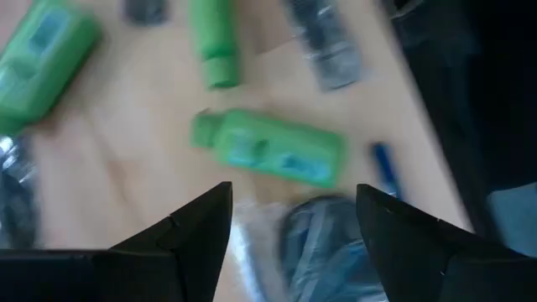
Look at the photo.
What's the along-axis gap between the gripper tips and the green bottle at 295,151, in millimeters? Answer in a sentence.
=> Projected onto the approach axis, the distance from the fingertips to the green bottle at 295,151 comes to 65 mm.
